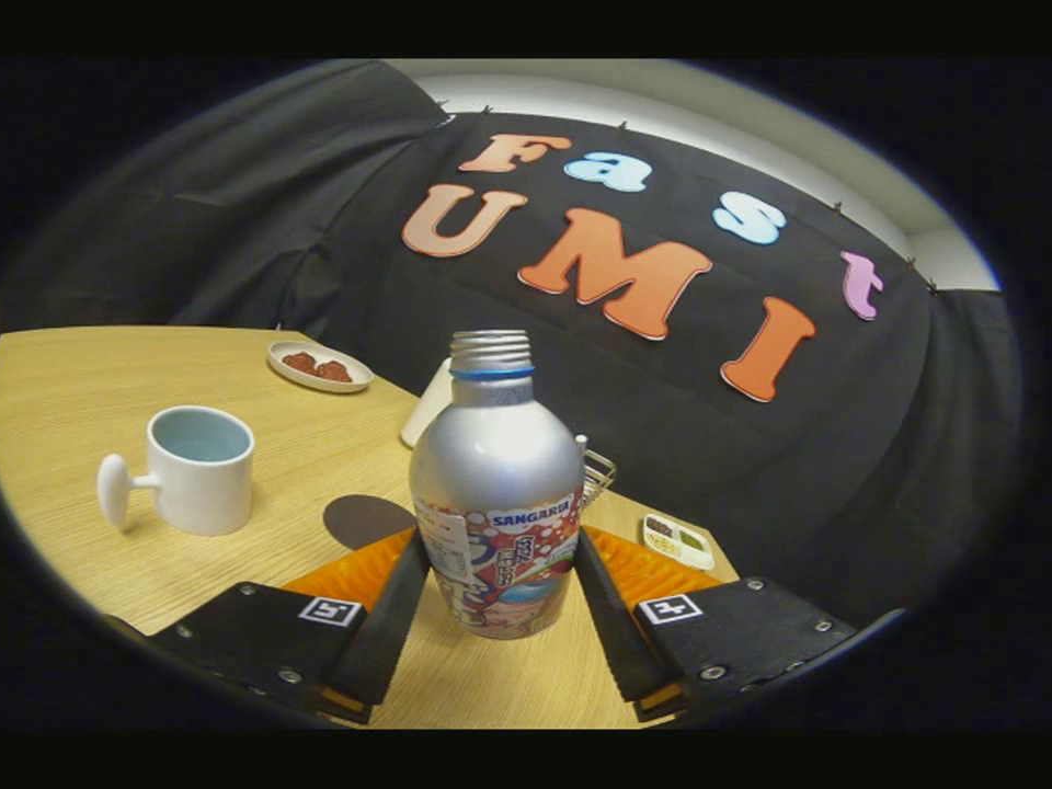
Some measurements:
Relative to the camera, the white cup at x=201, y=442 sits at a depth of 19.9 centimeters.
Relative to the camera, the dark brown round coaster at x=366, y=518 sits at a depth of 31.3 centimeters.
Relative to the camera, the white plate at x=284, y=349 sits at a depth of 58.7 centimeters.
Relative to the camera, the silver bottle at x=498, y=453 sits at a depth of 10.5 centimeters.
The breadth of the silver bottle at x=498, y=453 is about 5.7 centimeters.
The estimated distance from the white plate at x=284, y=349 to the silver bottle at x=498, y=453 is 64.0 centimeters.
